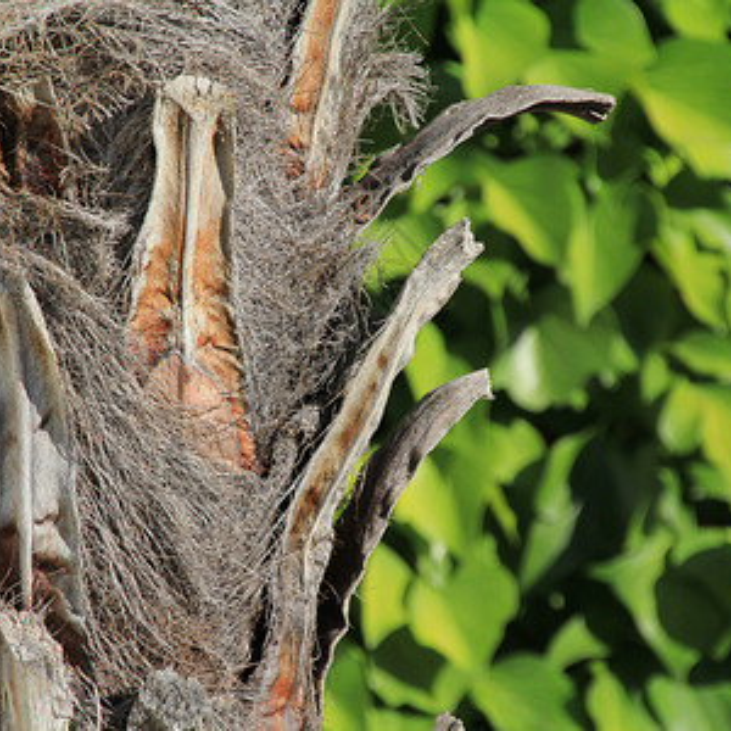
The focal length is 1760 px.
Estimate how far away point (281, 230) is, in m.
0.736
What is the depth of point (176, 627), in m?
0.701
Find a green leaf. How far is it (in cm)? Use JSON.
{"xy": [551, 510], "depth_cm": 96.9}
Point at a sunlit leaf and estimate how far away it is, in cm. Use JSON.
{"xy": [642, 595], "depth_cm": 98.2}
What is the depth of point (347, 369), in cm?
73.8
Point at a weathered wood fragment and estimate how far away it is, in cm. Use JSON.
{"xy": [32, 456], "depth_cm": 68.0}
